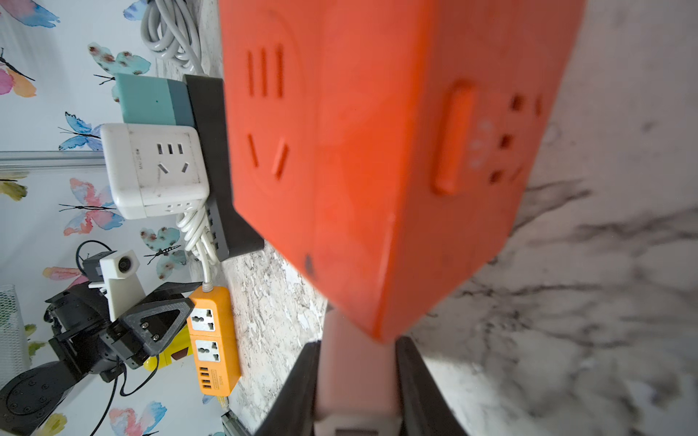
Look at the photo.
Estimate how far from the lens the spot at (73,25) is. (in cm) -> 42.4 cm
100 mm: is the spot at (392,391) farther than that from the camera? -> no
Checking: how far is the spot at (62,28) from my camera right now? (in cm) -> 42.2 cm
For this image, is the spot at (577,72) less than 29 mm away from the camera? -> no
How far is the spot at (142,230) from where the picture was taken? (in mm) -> 702 mm
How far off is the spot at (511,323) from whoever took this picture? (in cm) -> 8.0 cm
